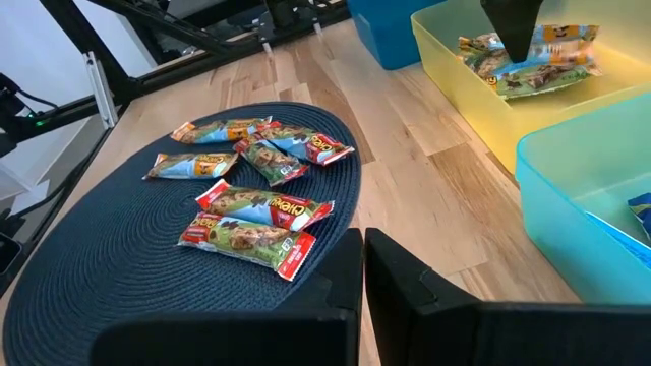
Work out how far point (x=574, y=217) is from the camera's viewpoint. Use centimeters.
About 16.6 cm
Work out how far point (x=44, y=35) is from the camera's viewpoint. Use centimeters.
About 212.2 cm
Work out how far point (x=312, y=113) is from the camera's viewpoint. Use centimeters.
About 42.3 cm
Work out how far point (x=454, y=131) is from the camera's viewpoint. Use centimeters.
About 32.3 cm
